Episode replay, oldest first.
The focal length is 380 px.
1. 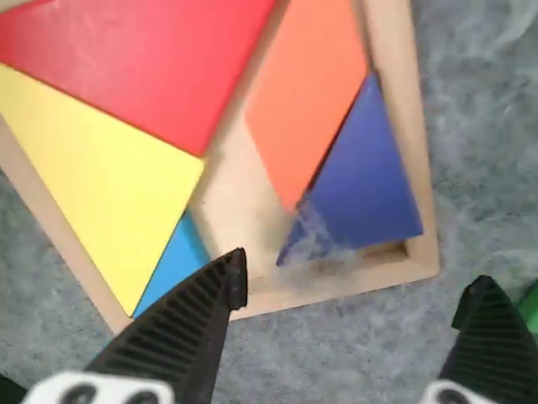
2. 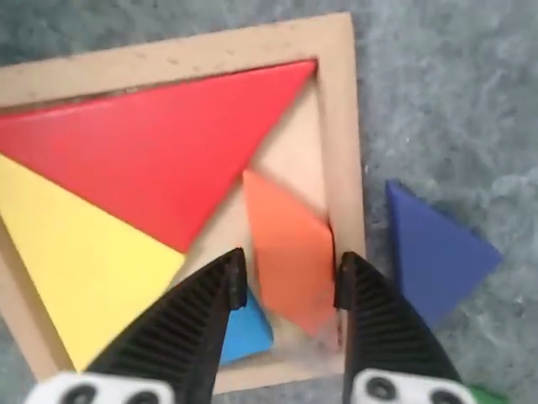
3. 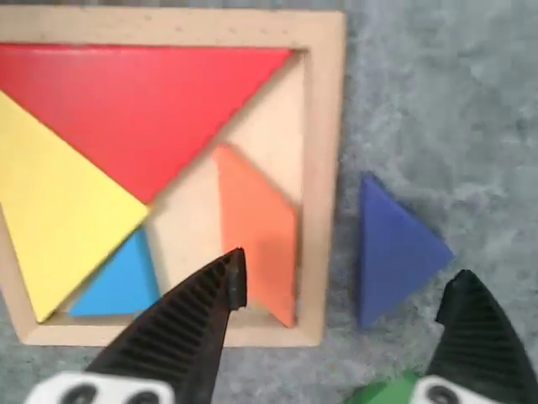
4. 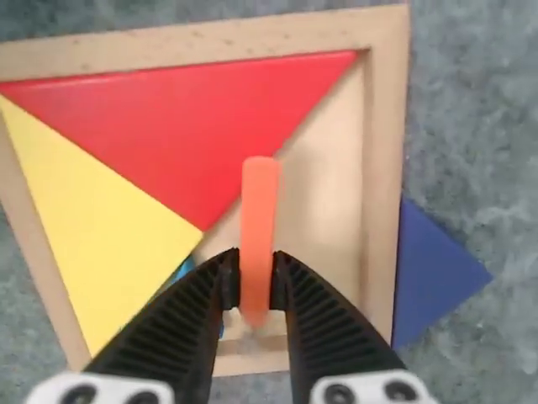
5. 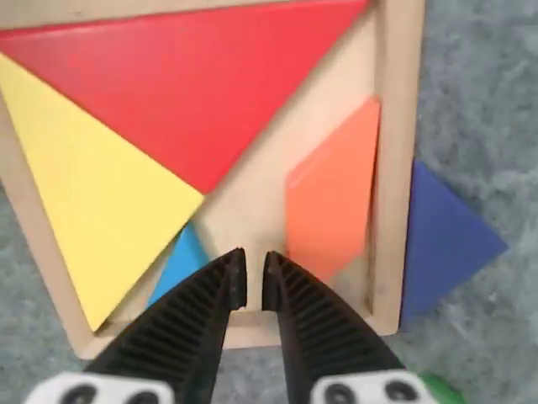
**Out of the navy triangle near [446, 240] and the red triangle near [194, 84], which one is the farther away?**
The navy triangle.

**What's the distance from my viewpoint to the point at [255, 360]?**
6.5 inches.

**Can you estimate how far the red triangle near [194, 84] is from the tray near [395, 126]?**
2.5 inches.

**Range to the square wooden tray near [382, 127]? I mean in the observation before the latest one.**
4.7 inches.

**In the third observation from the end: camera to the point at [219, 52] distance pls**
4.6 inches.

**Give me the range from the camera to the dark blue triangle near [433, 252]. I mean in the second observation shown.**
5.2 inches.

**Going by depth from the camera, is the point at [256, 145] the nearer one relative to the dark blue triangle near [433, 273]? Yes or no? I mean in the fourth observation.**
Yes.

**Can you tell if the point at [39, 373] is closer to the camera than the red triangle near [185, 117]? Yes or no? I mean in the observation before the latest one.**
No.

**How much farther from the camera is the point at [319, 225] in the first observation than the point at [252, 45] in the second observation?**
1.1 inches.

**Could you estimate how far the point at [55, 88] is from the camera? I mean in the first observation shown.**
4.5 inches.

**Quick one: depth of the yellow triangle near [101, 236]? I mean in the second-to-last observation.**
5.1 inches.

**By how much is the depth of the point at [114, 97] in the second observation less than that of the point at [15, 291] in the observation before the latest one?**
1.3 inches.

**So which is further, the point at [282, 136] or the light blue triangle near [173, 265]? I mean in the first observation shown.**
The light blue triangle near [173, 265].

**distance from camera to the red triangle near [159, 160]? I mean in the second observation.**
4.7 inches.

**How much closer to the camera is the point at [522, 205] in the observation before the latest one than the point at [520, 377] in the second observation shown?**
1.0 inches.

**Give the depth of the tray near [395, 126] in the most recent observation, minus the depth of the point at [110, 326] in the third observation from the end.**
-1.6 inches.

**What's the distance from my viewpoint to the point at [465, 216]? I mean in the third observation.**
5.9 inches.

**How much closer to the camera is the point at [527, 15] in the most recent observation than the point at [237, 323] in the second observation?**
1.4 inches.

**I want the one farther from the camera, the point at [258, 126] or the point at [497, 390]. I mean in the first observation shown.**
The point at [258, 126].

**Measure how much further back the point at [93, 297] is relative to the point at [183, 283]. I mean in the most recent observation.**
1.4 inches.

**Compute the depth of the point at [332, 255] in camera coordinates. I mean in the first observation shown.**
5.4 inches.

